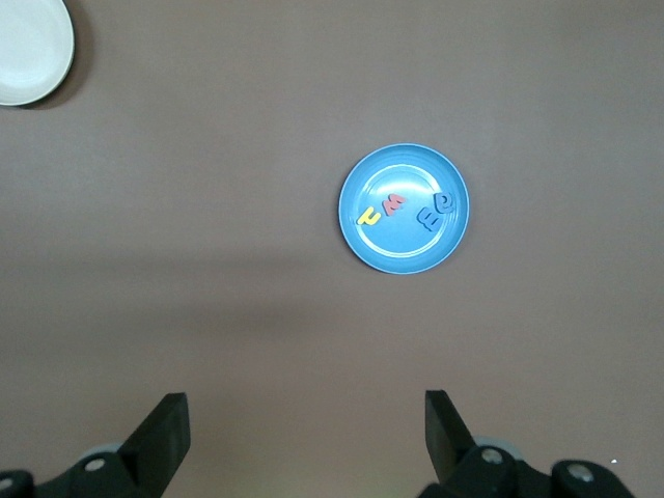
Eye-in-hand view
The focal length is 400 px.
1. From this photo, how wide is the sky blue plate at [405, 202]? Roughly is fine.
0.20 metres
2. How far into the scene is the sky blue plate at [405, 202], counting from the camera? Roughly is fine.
0.62 metres
